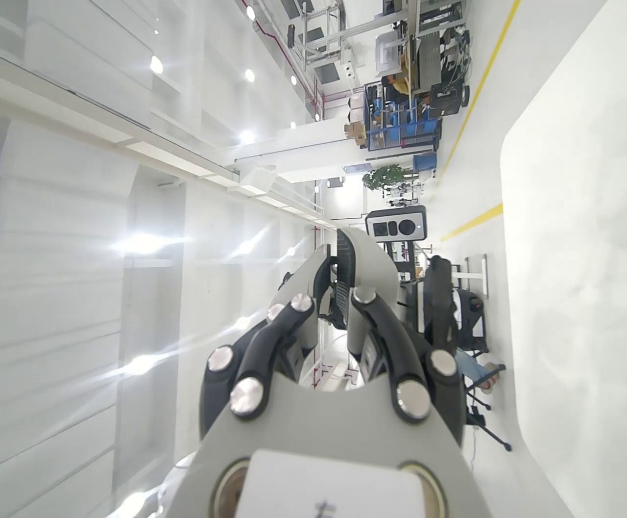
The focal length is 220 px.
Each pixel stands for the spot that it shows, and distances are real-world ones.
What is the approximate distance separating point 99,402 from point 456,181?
20.935 feet

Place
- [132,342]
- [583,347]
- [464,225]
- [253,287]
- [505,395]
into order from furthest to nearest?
[253,287]
[132,342]
[464,225]
[505,395]
[583,347]

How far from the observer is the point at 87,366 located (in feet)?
10.285

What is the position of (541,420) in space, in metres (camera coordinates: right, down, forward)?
(0.321, 0.272, 0.333)

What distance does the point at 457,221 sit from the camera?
3.472m

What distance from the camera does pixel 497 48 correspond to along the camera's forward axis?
80.16 inches

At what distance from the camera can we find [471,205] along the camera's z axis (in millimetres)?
2839

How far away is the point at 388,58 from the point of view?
3338mm

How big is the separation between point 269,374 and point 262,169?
5995mm

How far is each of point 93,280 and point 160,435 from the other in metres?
2.901

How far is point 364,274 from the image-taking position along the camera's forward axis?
100 mm

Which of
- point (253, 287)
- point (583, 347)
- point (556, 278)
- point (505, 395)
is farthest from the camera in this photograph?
point (253, 287)

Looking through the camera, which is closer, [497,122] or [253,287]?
[497,122]

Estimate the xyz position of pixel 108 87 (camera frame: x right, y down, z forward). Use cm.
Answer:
(-325.2, -224.6, 315.4)

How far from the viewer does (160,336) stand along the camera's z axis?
3.904 meters

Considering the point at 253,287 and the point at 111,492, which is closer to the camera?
the point at 111,492

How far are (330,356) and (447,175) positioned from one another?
6.088 metres

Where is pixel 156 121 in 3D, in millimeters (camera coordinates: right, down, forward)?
(-3143, -2150, 3895)

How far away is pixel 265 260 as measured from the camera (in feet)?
19.600

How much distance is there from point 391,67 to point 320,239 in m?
5.684

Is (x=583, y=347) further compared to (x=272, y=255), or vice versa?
(x=272, y=255)

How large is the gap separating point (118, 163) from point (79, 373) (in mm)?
3179

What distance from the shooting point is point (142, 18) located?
11.306 ft
